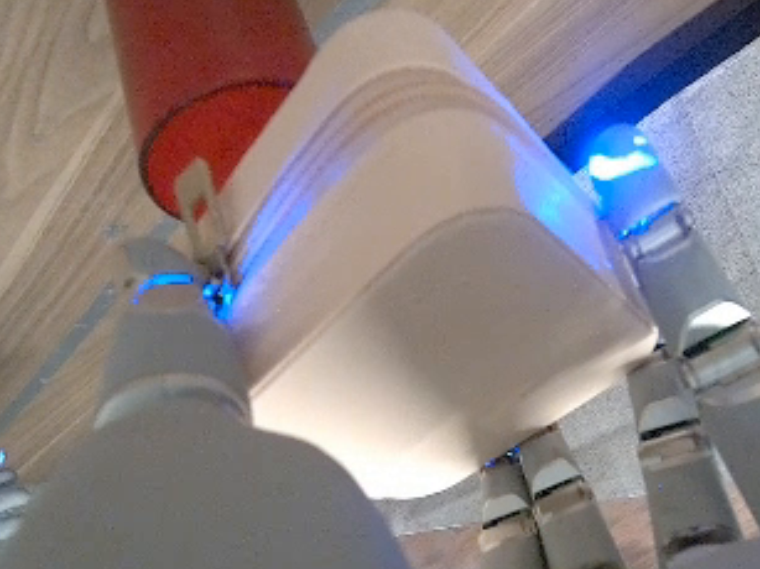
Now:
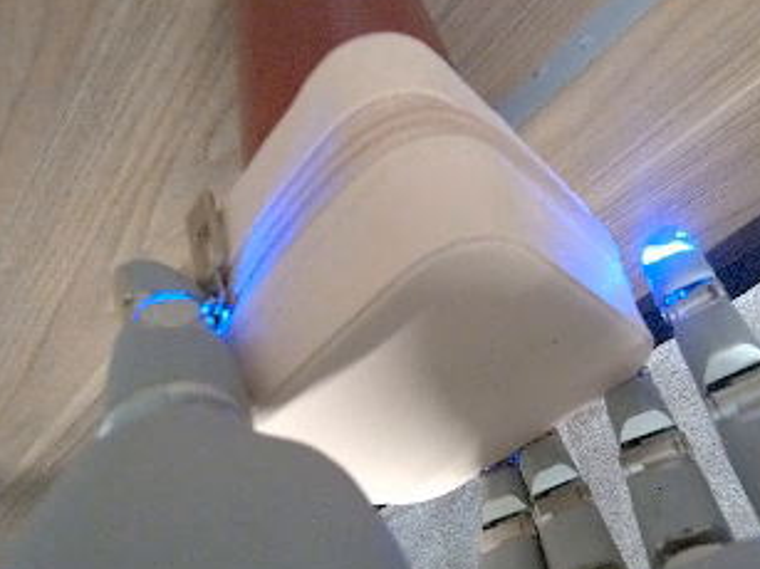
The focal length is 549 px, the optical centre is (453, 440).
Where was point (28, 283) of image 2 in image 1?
out of view
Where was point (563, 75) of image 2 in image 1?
out of view
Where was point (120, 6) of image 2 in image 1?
out of view
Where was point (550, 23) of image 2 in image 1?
out of view
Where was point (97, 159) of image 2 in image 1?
out of view
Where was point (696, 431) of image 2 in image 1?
hidden
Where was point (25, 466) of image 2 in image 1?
out of view
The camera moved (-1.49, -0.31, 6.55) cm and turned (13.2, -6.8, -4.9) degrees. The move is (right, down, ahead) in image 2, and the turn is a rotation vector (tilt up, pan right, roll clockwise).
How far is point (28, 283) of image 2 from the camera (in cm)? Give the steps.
Same point in image 1: out of view, so can't triangulate
Depth by eye ≈ 30.1 cm
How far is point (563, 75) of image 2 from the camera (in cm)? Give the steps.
Same point in image 1: out of view, so can't triangulate
Depth by eye ≈ 27.0 cm
